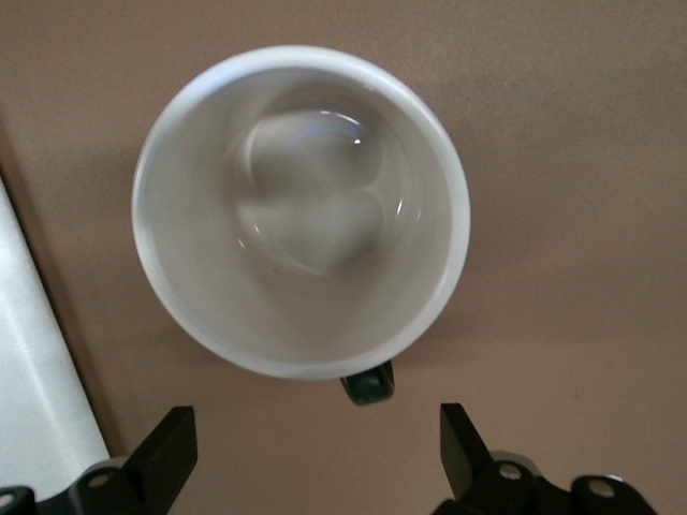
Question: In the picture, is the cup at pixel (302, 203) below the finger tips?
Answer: no

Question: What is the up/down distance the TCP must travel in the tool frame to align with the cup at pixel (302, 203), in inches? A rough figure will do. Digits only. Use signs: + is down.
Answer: -3

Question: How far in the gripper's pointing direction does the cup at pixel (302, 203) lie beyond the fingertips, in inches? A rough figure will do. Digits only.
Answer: 2

